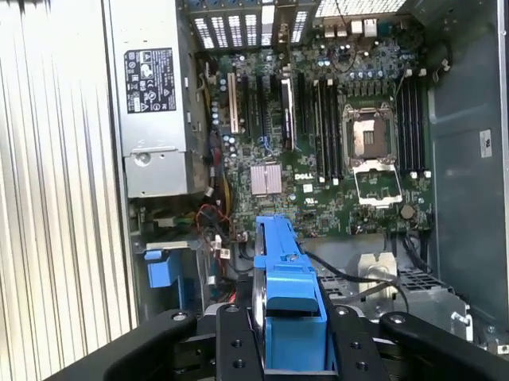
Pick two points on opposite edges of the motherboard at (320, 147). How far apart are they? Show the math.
Physical size ≈ 29.4 cm
Opposite edges: (314, 39), (326, 235)
Size in pixels = sqrt((326 - 314)^2 + (235 - 39)^2) = 196 px
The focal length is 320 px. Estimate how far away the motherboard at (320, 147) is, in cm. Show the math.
Depth = focal length * physical size / size in pixels = 320 * 29.4 / 196 = 48.0 cm
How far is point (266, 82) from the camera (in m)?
0.47
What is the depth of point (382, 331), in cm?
10.6
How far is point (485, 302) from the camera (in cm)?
37.6
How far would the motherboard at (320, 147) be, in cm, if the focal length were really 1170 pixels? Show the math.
Depth = focal length * physical size / size in pixels = 1170 * 29.4 / 196 = 175.5 cm
